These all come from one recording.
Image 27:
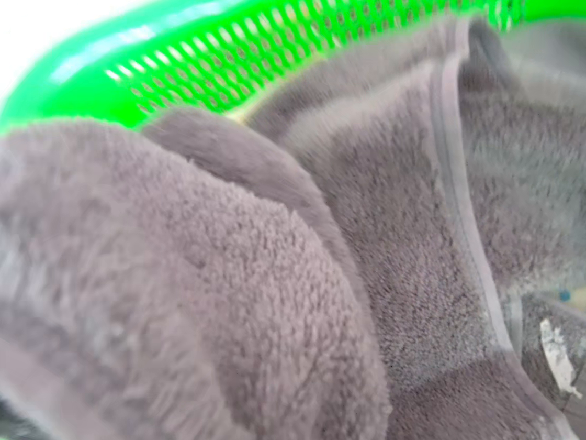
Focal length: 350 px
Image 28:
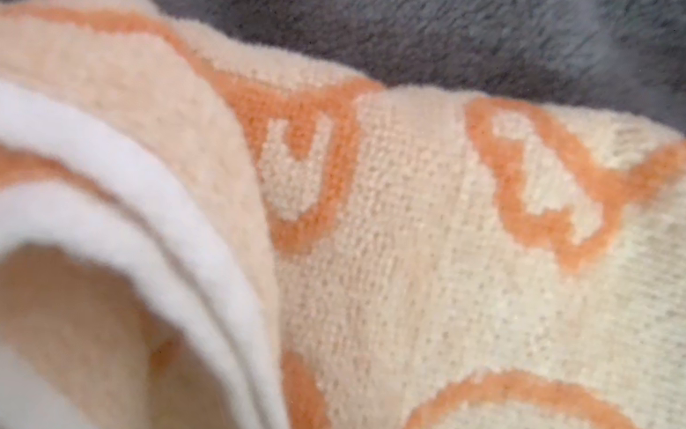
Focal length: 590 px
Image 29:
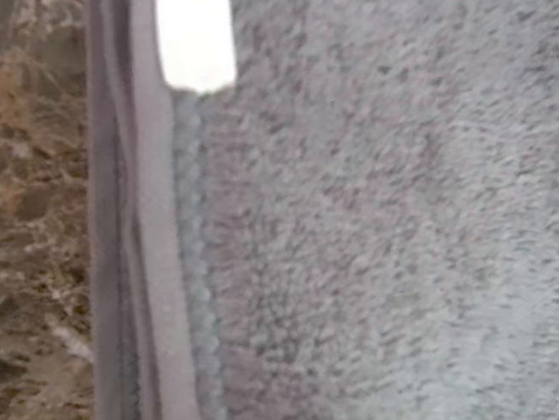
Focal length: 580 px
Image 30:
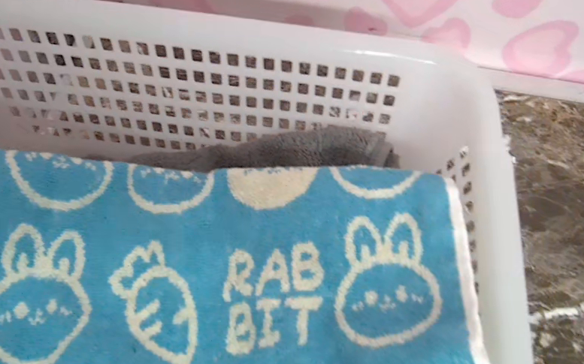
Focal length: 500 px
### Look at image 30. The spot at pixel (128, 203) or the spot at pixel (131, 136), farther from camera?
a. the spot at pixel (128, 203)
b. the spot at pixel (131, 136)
b

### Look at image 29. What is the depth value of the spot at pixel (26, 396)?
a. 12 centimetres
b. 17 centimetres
a

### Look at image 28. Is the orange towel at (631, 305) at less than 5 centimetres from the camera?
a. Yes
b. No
b

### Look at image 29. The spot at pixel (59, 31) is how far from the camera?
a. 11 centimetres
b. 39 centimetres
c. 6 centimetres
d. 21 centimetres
a

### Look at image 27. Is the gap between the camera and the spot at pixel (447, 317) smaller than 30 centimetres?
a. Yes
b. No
a

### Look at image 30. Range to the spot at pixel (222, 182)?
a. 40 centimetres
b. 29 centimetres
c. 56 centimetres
b

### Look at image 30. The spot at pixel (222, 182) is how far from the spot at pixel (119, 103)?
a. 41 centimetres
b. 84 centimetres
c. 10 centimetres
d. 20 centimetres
c

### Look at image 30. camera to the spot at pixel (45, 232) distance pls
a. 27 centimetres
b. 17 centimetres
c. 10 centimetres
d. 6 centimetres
a

